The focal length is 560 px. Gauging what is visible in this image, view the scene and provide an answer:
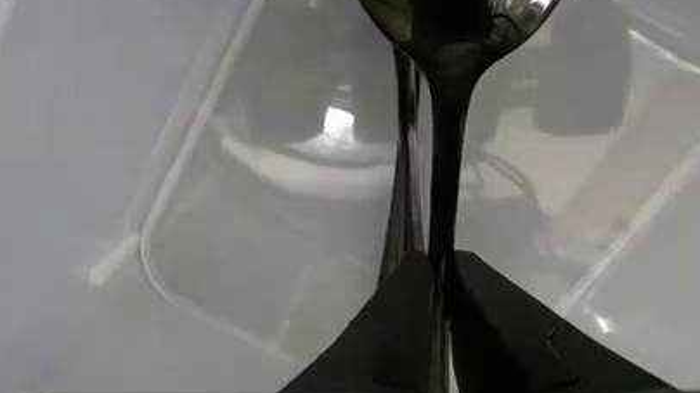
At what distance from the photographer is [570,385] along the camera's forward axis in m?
0.059

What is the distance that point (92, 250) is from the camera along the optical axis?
18.1 centimetres

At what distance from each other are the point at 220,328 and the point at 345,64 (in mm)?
95

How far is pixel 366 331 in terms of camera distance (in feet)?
0.239

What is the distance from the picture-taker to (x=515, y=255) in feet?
0.529

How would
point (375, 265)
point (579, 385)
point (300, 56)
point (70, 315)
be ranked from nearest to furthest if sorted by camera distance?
1. point (579, 385)
2. point (300, 56)
3. point (375, 265)
4. point (70, 315)

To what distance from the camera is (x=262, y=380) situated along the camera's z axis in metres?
0.194

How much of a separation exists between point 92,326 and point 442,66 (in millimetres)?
154

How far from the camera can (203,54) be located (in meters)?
0.152

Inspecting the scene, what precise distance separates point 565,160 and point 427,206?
4.0 centimetres

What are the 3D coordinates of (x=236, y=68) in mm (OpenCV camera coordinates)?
(-30, -34, 152)

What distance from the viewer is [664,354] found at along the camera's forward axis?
0.167 m

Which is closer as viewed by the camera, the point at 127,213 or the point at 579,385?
the point at 579,385

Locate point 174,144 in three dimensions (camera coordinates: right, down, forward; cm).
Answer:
(-4.9, -1.5, 16.3)

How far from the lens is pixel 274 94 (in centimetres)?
15.2

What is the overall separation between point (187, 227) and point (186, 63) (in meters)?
0.049

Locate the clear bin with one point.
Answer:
(487, 137)

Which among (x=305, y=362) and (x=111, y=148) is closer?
(x=111, y=148)
